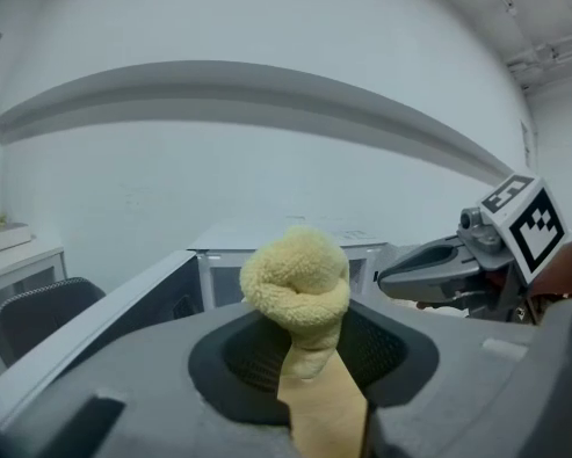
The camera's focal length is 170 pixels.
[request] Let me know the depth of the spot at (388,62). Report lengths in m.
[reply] It's 0.462 m away.
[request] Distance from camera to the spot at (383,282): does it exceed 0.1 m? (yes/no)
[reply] Yes
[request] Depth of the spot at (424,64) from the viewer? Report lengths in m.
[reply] Approximately 0.471 m.
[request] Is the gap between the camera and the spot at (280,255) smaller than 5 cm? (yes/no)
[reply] No
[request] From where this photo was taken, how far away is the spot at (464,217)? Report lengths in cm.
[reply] 13.5 cm or so.
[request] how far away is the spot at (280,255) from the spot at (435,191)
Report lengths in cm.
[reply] It's about 115.3 cm.
